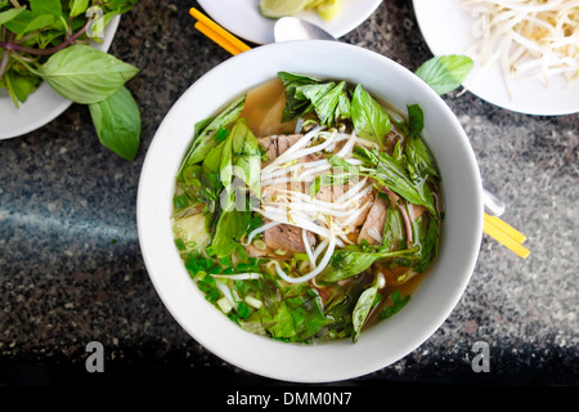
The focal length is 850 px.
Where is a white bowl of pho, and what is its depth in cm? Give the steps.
Pixel: (310, 211)
Opposite edges: (140, 186), (480, 237)
Apparent size = sqrt((480 - 140)**2 + (237 - 186)**2) = 344 px
Actual size ~ 19.3 cm
Depth = focal length * actual size / apparent size = 850 * 19.3 / 344 = 47.7 cm
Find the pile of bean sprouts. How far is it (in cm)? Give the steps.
Pixel: (313, 206)
Opposite edges: (300, 282), (322, 128)
Apparent size = sqrt((322 - 300)**2 + (282 - 128)**2) = 156 px
Actual size ~ 8.7 cm
Depth = focal length * actual size / apparent size = 850 * 8.7 / 156 = 47.4 cm
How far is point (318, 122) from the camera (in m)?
0.486
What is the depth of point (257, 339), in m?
0.476
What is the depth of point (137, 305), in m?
0.546
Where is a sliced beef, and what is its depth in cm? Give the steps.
Pixel: (287, 240)
Opposite edges: (264, 236), (314, 242)
Apparent size = sqrt((314 - 264)**2 + (242 - 236)**2) = 50 px
Actual size ~ 2.9 cm
Depth = focal length * actual size / apparent size = 850 * 2.9 / 50 = 49.3 cm
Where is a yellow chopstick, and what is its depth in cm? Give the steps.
Pixel: (241, 46)
Opposite edges: (189, 13), (529, 252)
Apparent size = sqrt((529 - 189)**2 + (252 - 13)**2) = 416 px
Actual size ~ 25.5 cm
Depth = focal length * actual size / apparent size = 850 * 25.5 / 416 = 52.1 cm
